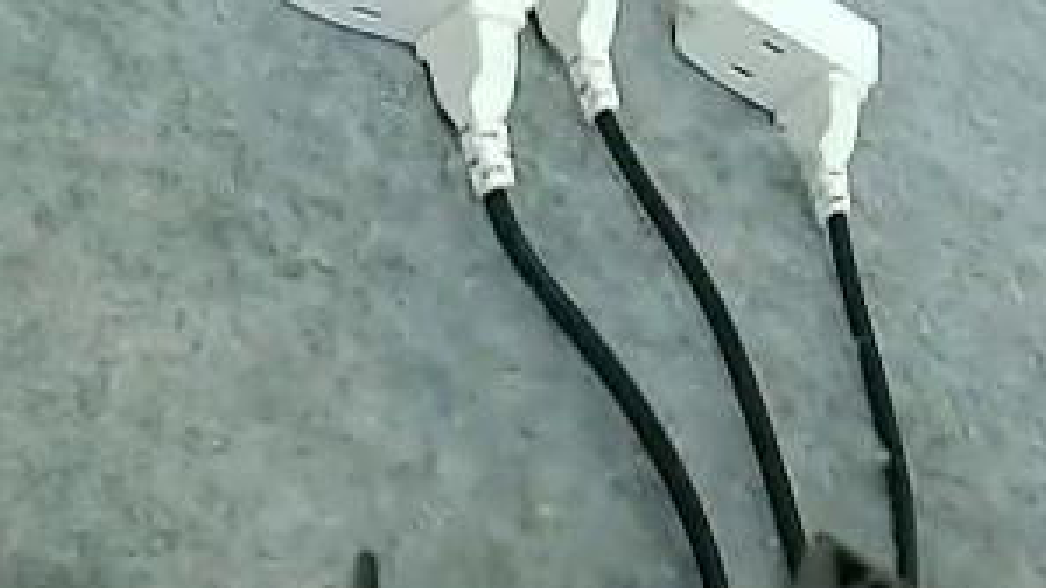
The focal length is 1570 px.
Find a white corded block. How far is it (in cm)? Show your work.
Position in the image: (764, 33)
Edges: (754, 101), (859, 14)
Span in the image = √((859 − 754)² + (101 − 14)²) = 136 px
Physical span ≈ 3.6 cm
Depth = focal length × physical span / span in the image = 1570 × 3.6 / 136 = 41.6 cm
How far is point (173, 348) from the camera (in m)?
0.256
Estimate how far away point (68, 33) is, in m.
0.280
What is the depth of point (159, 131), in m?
0.282
